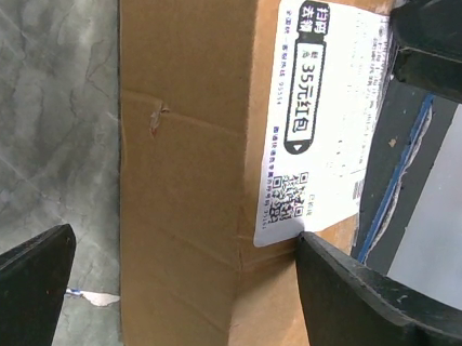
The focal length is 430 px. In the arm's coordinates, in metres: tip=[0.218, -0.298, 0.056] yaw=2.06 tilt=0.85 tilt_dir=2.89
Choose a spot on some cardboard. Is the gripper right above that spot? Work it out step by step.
Cardboard: at (211, 307)
Spot straight below the gripper: (181, 238)
Gap right in the picture ~ -0.001 m
Gap up in the picture ~ -0.019 m
Picture right, in the arm's axes = (cos(yaw), sin(yaw)) = (cos(2.06), sin(2.06)) = (-0.470, 0.883)
Picture up, in the arm's axes = (-sin(yaw), cos(yaw)) = (-0.883, -0.470)
Move = gap right * picture right + gap up * picture up = -0.001 * (-0.470, 0.883) + (-0.019) * (-0.883, -0.470) = (0.017, 0.008) m
Target = tip + move = (0.218, -0.298) + (0.017, 0.008) = (0.235, -0.290) m
Length of the move = sqrt(0.017**2 + 0.008**2) = 0.019 m
Lined up (within 0.02 m)? 0.019 < 0.02, so yes
